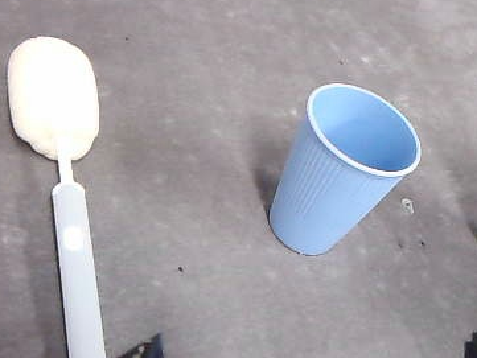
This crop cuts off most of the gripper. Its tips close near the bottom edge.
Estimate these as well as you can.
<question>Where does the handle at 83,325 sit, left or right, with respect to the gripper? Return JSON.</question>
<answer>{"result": "left"}</answer>
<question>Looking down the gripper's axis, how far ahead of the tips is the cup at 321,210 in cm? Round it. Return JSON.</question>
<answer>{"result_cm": 27}</answer>
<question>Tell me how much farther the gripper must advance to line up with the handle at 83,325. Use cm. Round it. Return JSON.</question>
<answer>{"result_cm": 17}</answer>
